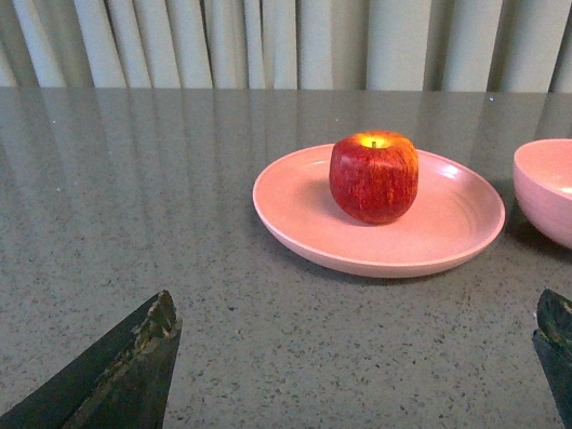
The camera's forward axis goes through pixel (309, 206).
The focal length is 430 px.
What is the camera-relative position of the apple, in inches, with the axes x right, y down, z forward?
(1.8, -1.2, 12.1)

